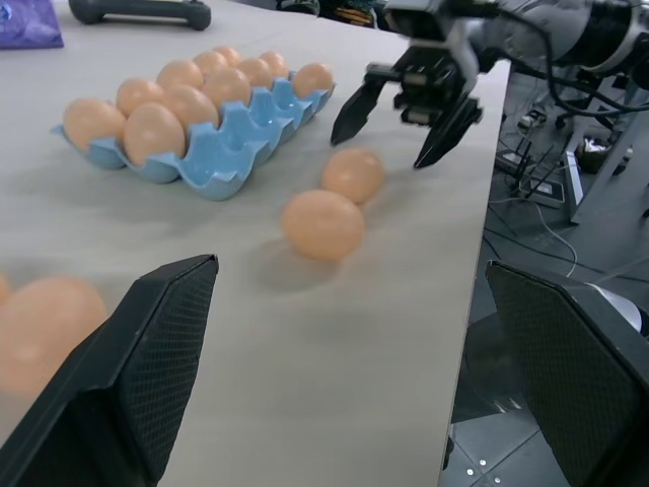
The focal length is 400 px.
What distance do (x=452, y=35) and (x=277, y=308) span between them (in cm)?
24.3

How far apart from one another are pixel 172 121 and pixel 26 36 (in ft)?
1.260

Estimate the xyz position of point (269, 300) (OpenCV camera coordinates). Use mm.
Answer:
(-27, 29, 207)

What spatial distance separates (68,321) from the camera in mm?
151

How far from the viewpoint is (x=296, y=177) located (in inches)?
12.19

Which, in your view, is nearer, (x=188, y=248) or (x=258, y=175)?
(x=188, y=248)

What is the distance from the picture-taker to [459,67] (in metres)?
0.309

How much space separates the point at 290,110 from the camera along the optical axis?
347mm

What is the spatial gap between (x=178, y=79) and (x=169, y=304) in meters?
0.313

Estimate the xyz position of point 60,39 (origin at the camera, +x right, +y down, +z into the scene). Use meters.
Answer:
(-0.336, -0.265, 0.507)

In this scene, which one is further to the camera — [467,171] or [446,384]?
[467,171]

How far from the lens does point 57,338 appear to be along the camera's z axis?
0.477 ft

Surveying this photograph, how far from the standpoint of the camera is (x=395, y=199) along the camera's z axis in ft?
0.979

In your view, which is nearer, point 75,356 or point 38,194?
point 75,356

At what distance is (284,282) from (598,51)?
327 mm

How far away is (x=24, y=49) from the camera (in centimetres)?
49.3

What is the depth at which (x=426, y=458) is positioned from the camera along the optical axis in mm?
151

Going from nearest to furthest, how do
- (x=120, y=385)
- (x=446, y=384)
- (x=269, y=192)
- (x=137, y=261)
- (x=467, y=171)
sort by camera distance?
(x=120, y=385), (x=446, y=384), (x=137, y=261), (x=269, y=192), (x=467, y=171)

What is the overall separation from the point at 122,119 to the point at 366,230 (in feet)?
0.605

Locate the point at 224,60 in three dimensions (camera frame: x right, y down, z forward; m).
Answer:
(-0.094, -0.177, 0.381)

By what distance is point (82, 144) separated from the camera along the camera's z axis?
26.4cm

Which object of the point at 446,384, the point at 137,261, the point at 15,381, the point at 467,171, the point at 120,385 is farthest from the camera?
the point at 467,171

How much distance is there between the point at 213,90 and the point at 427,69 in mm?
170
